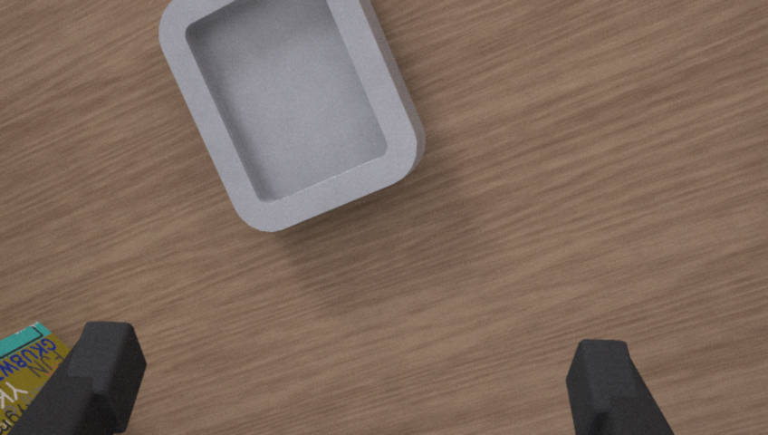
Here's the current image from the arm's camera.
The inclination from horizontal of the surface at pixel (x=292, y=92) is 0°.
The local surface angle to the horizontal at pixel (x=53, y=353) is 90°.
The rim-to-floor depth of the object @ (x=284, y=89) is 0.8cm.
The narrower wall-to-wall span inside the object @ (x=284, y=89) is 4.6cm.
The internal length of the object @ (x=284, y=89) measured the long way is 6.0cm.
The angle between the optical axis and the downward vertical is 17°.
